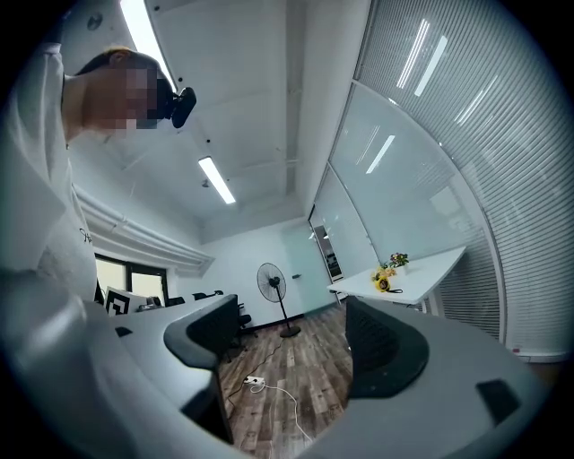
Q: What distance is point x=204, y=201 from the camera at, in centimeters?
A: It's roughly 301.1 centimeters from the lens.
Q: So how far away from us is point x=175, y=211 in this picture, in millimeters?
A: That's 2540 millimeters.
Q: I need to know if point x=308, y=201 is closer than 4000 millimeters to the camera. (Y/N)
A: Y
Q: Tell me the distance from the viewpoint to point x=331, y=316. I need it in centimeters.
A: About 237.6 centimeters from the camera.
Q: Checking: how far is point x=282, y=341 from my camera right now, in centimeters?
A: 190.7 centimeters.
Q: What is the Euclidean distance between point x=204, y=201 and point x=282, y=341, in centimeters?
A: Roughly 344.9 centimeters.
